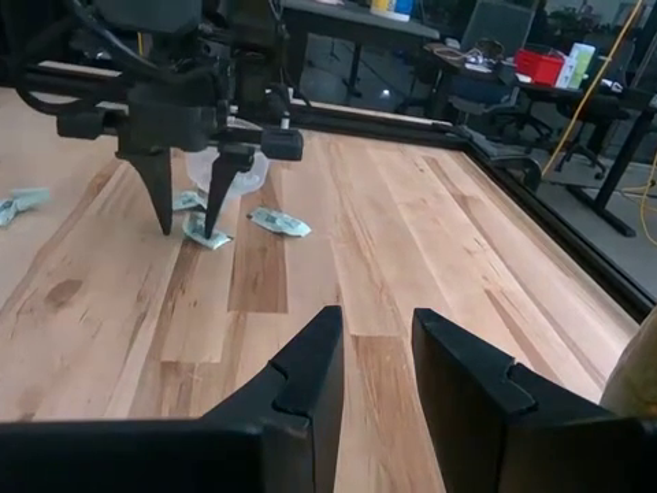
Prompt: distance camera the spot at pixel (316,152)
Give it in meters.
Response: 0.629 meters.

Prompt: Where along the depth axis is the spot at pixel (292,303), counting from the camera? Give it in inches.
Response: 13.3 inches.

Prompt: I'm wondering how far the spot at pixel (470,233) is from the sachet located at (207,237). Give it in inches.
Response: 11.3 inches.

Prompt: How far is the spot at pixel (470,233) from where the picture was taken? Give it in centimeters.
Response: 49.6 centimeters.

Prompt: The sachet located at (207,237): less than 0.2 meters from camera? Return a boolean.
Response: False

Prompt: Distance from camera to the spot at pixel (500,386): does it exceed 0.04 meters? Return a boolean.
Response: True

